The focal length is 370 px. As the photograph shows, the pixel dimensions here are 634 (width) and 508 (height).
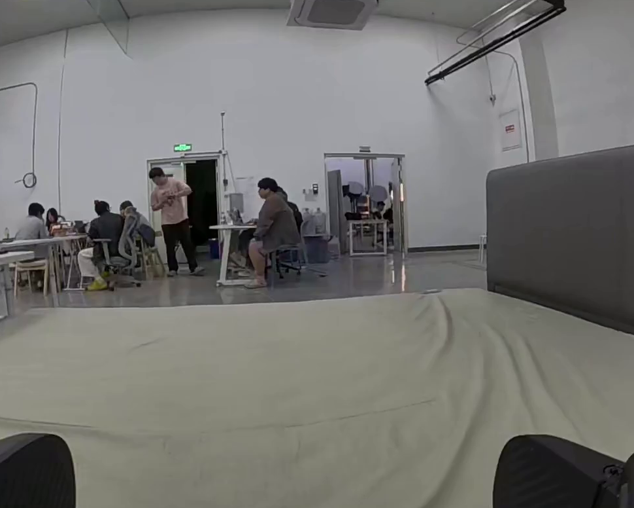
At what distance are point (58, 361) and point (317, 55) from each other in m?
7.760

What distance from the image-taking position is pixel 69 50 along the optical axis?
19.710ft

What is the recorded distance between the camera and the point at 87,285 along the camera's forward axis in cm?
434.7

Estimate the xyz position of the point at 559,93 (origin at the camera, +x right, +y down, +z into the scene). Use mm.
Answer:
(5298, -3399, 6498)

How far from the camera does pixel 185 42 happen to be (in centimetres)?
654.8

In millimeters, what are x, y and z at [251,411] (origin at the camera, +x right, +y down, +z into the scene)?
(-107, 268, 590)

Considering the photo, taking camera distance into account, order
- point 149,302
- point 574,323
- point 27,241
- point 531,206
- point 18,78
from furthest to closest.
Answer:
point 18,78 > point 149,302 > point 27,241 > point 531,206 > point 574,323

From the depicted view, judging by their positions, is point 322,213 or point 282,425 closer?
point 282,425

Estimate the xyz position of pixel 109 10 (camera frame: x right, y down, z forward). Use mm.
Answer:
(-3673, -4505, 5123)

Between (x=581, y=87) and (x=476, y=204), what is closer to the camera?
(x=581, y=87)

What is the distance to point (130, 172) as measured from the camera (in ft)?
21.521

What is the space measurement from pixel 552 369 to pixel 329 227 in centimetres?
665.6

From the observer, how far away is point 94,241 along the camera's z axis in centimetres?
425.3

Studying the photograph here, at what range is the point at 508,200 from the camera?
1.358 m

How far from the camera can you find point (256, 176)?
23.251 ft

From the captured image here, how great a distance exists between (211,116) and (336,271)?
395.9 cm

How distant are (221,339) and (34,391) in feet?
1.688

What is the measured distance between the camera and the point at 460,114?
7732mm

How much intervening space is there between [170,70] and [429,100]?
218.63 inches

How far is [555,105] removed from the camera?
22.039 ft

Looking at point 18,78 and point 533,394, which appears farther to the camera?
point 18,78

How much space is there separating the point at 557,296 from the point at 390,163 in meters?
6.941

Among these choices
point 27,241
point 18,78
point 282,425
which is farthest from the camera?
point 18,78
